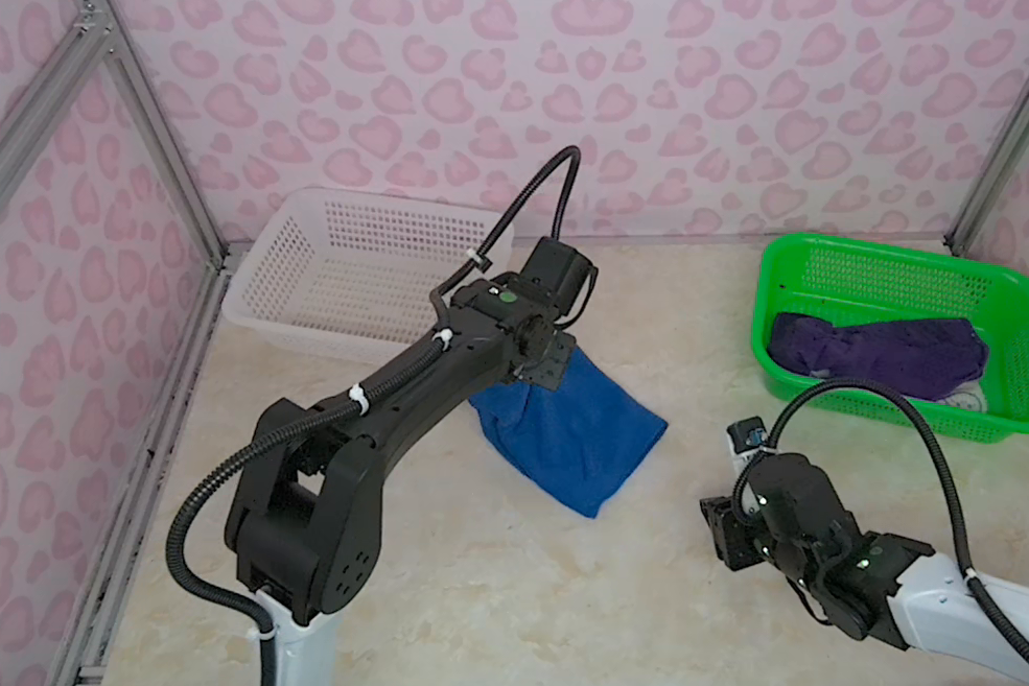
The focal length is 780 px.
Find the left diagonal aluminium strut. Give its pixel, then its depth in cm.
(71, 55), 88.1 cm
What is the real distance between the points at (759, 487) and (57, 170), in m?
0.85
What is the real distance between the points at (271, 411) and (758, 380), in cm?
70.8
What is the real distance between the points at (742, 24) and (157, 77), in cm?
77.0
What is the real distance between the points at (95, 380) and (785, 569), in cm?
83.6
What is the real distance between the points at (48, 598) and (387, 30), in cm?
77.8
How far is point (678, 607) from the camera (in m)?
0.87
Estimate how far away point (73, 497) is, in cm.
92.7
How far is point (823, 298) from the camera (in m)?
1.15
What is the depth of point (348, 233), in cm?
119.1
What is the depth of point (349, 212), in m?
1.17
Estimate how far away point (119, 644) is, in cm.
86.4
